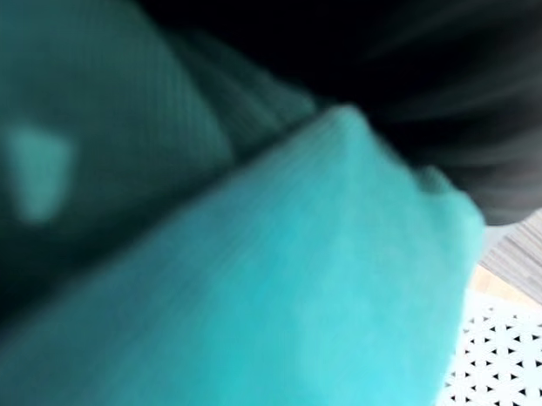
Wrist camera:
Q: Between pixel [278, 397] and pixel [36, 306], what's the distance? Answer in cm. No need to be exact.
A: 4
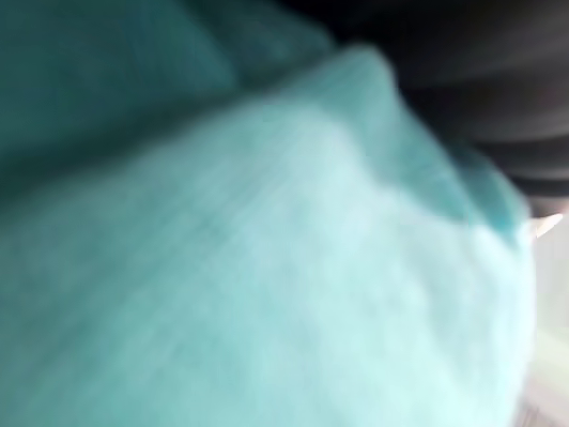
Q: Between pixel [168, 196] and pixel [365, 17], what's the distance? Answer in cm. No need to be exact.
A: 5
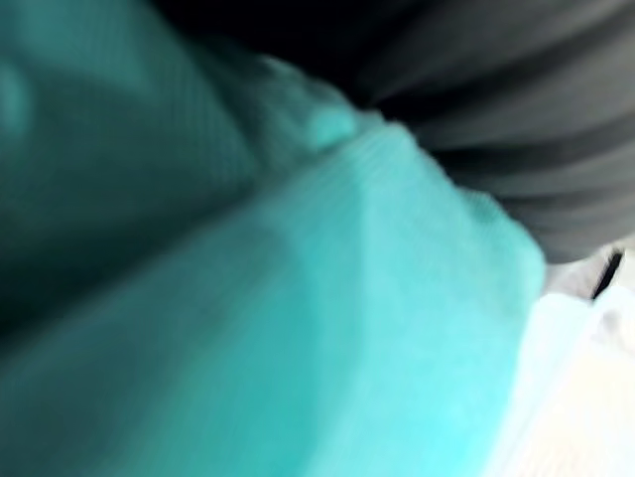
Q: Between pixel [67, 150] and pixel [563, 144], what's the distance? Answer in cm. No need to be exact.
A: 9
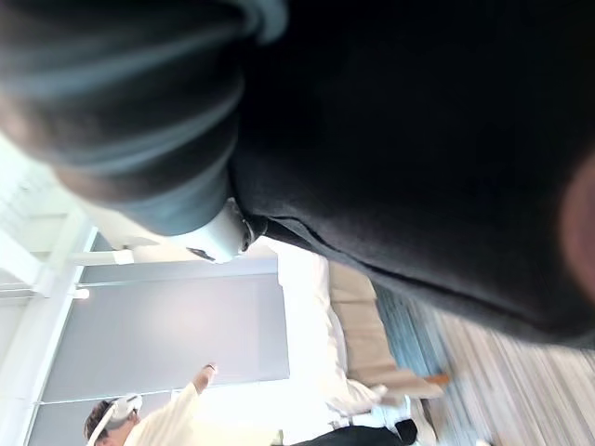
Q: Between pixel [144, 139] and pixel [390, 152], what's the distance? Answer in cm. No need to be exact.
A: 5
